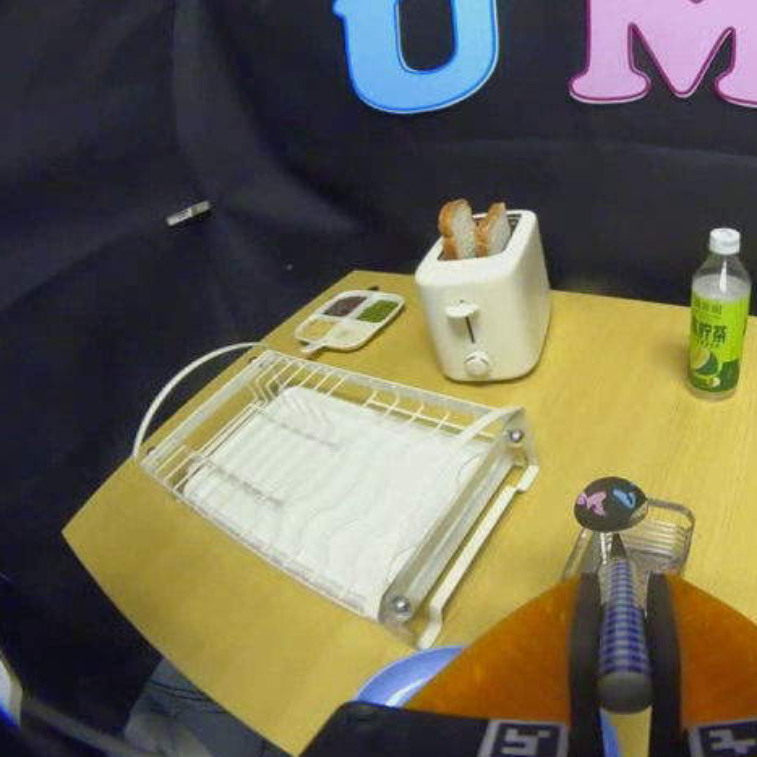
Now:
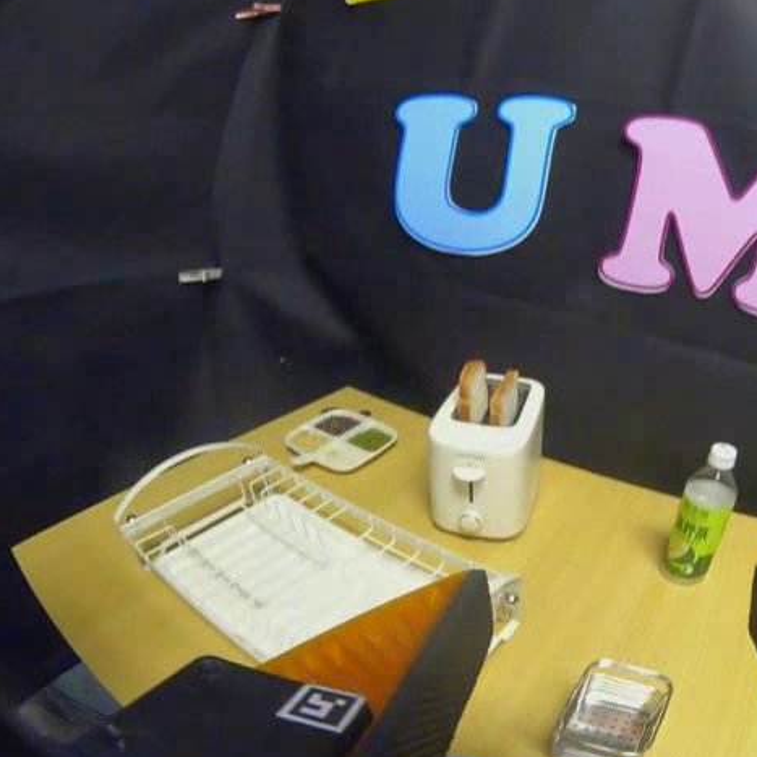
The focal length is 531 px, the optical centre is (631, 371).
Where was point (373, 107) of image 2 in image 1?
[310, 14]
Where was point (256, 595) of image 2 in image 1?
[276, 495]
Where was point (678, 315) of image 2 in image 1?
[662, 121]
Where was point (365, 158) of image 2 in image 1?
[315, 57]
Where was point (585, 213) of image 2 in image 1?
[544, 44]
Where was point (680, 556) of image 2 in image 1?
[703, 366]
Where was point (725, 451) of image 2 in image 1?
[726, 235]
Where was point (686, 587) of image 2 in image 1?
[717, 403]
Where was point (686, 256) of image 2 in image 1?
[658, 61]
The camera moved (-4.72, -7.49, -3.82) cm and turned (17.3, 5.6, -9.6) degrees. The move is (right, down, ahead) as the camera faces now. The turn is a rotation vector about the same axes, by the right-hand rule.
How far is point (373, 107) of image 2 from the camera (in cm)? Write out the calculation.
In image 1: (310, 14)
Lens distortion: too large to triangulate
Estimated depth ≈ 76.4 cm
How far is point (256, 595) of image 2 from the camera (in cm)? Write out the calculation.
In image 1: (276, 495)
Lens distortion: too large to triangulate
Estimated depth ≈ 41.1 cm
